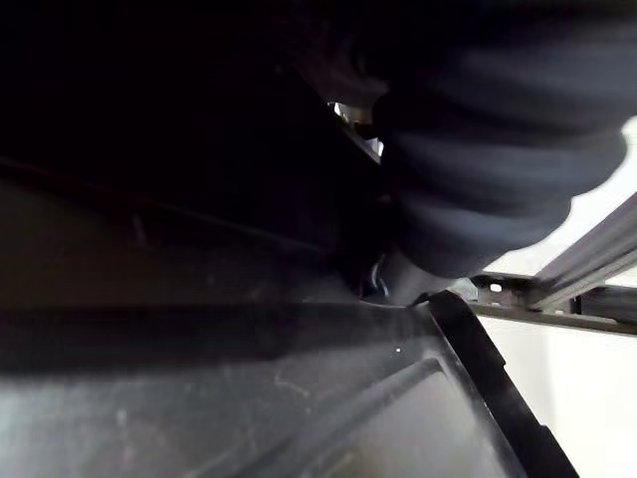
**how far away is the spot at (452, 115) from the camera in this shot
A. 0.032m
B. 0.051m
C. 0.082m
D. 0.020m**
C

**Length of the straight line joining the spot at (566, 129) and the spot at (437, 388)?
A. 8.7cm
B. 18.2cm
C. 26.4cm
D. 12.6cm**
D

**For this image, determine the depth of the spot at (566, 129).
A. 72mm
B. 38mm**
A

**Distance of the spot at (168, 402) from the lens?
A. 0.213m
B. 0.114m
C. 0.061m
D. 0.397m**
C

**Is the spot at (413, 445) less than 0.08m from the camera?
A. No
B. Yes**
A

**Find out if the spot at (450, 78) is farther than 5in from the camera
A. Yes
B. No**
B

